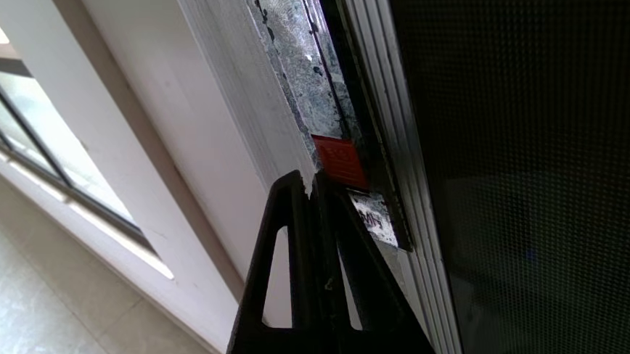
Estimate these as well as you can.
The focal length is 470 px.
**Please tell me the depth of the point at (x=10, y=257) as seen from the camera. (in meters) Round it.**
about 2.89 m

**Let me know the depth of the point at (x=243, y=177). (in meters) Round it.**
about 0.74 m

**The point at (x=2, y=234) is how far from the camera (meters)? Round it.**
about 3.18 m

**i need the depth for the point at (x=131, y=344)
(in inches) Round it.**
about 79 in

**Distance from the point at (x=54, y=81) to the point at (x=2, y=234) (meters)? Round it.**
about 2.84 m

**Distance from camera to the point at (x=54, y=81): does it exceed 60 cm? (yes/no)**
yes

